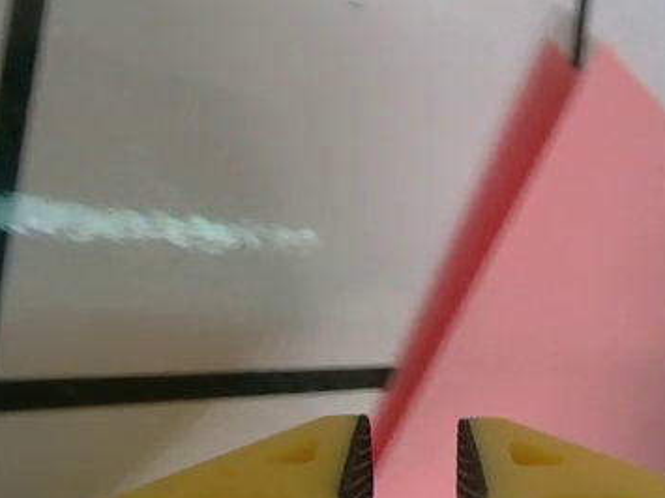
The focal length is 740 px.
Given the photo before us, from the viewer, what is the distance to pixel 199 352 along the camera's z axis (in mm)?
105

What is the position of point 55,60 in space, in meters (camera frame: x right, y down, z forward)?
(-0.033, -0.022, 0.089)

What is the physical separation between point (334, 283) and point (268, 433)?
24 mm

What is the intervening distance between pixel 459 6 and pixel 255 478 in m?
0.084

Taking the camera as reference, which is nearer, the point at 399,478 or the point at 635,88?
the point at 399,478

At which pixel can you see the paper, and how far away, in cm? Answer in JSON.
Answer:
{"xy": [615, 270], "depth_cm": 15.7}

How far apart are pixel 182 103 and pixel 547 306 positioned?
3.31 inches

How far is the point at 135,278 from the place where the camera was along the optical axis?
0.098 meters

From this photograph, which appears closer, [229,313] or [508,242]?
[229,313]

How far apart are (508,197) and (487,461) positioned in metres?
0.068

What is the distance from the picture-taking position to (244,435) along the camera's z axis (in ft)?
0.362

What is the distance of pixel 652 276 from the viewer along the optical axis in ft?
0.547

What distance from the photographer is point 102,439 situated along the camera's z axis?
0.099 metres

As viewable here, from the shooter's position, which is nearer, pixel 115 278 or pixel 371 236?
pixel 115 278

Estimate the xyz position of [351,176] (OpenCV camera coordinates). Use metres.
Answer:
(0.003, -0.011, 0.115)

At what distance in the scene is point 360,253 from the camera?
11.8cm

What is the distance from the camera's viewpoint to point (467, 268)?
132mm

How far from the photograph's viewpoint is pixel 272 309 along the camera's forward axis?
0.362ft
